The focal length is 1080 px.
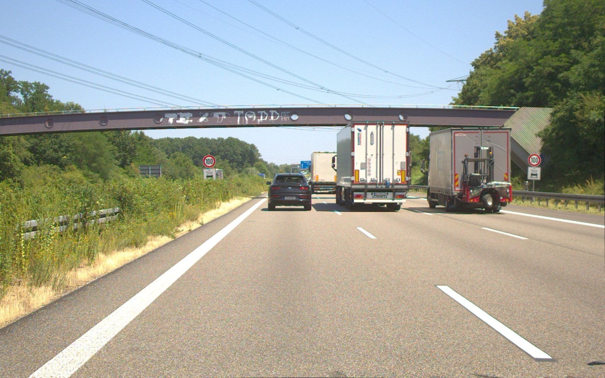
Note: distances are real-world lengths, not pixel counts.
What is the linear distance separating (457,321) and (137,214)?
55.2 feet

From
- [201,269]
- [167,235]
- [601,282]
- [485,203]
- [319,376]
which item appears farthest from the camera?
[485,203]

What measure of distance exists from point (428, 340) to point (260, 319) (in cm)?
208

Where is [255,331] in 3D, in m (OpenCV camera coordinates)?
(-0.43, 1.42, 10.50)

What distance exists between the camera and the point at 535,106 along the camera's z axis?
79.1 metres

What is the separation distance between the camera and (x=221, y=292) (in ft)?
45.9

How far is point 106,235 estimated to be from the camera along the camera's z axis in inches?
822

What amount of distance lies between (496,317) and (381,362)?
3.06 meters

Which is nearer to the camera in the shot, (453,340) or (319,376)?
(319,376)

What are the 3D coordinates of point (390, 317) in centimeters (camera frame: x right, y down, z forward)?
(97, 141, 1163)

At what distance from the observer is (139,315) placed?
38.3ft

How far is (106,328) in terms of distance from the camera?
1064 centimetres

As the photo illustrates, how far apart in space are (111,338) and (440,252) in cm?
1236

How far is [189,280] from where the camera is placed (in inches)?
613

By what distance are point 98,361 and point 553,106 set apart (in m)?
73.5

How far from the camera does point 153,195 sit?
28.6 metres

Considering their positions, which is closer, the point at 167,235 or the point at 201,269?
the point at 201,269

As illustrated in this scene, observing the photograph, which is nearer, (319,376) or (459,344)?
(319,376)

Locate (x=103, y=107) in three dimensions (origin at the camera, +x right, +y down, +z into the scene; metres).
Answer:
(-14.60, -5.68, 79.83)

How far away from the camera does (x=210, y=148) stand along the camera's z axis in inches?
2460

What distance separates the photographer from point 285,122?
79.7 metres

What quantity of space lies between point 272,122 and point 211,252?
5870 cm

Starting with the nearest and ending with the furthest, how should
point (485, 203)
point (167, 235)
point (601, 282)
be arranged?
point (601, 282) < point (167, 235) < point (485, 203)
